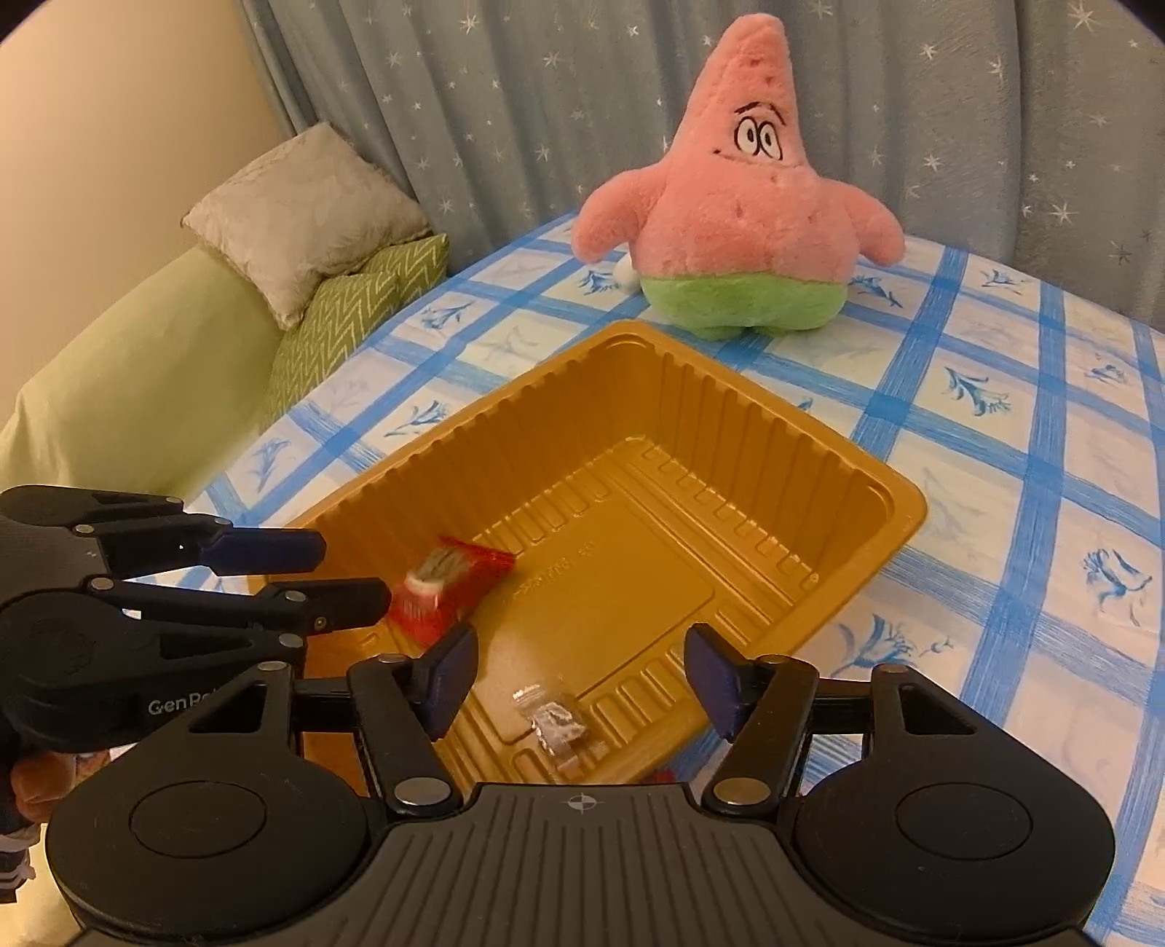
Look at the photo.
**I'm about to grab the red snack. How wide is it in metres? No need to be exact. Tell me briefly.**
0.04 meters or so.

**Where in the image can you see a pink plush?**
735,219

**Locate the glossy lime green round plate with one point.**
I don't see a glossy lime green round plate.

